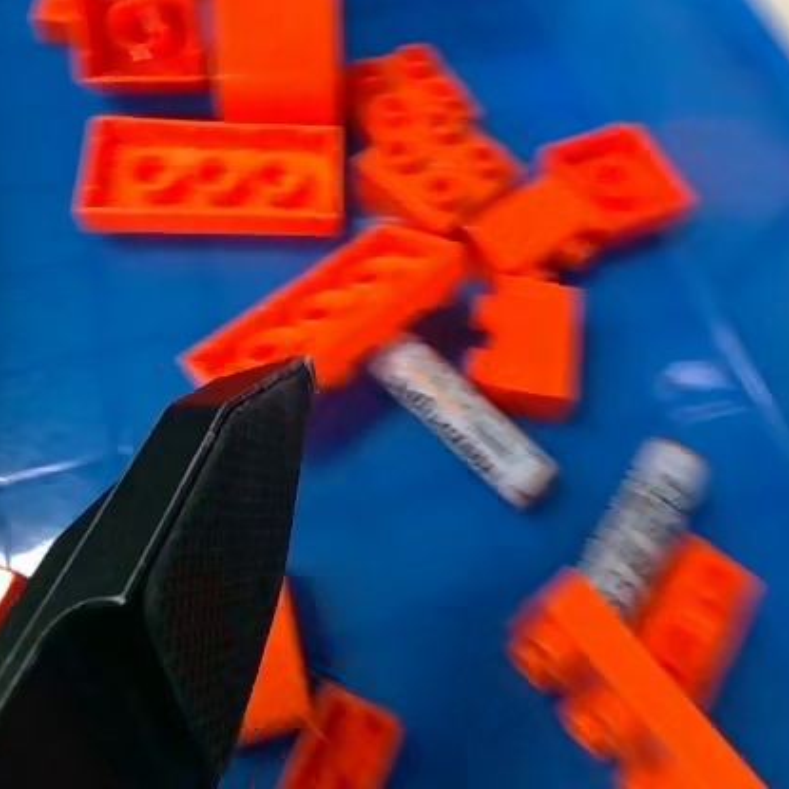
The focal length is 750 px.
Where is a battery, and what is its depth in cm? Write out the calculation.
Pixel: (411, 369)
Endpoints: (386, 347), (542, 492)
Size in the image = √((542 − 386)² + (492 − 347)²) = 213 px
Physical size ≈ 4.8 cm
Distance = focal length × physical size ÷ size in the image = 750 × 4.8 ÷ 213 = 16.9 cm
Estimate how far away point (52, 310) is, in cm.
17.4
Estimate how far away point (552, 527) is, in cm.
16.9
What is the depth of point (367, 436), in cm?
17.2
